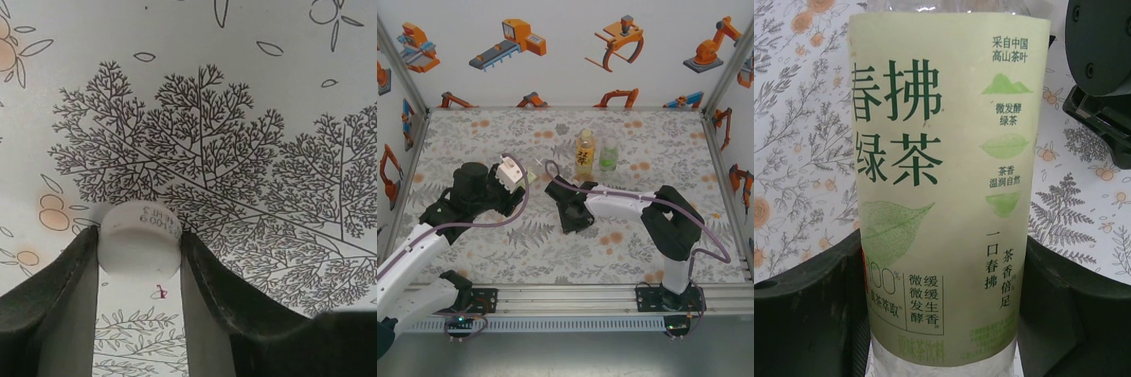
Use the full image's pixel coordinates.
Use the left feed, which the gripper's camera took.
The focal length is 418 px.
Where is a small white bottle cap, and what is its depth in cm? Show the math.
Pixel: (140, 237)
Edges: (138, 278), (143, 202)
Size in pixels = √((143 − 138)² + (278 − 202)²) = 76 px
Real size ≈ 2.7 cm
Depth = focal length × real size ÷ size in pixels = 418 × 2.7 ÷ 76 = 14.9 cm
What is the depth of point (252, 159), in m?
0.128
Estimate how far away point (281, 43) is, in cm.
10.8
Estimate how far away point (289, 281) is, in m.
0.157
